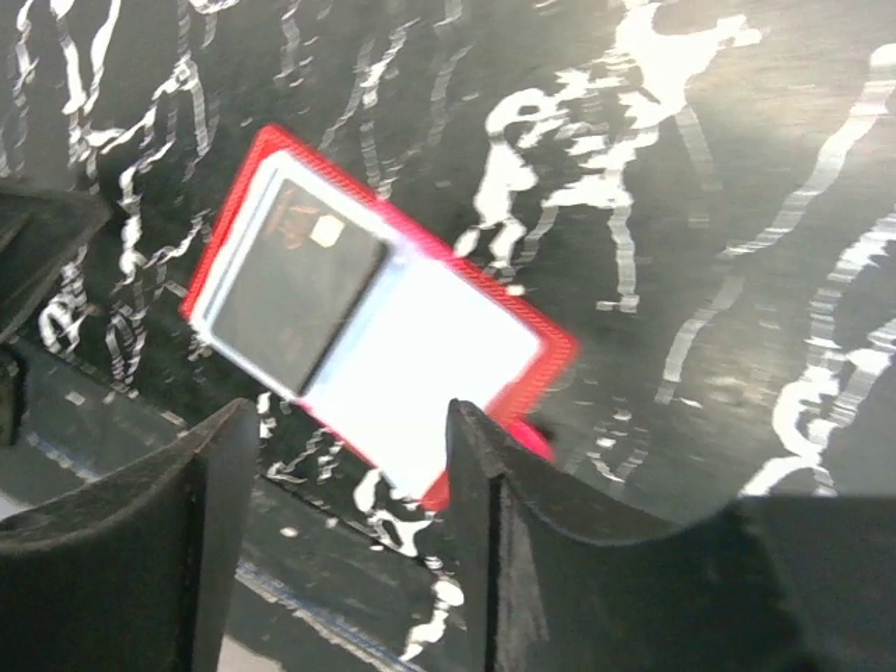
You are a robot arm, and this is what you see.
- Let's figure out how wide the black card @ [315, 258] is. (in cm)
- About 5.3 cm.
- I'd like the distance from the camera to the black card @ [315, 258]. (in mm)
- Estimated at 254 mm.
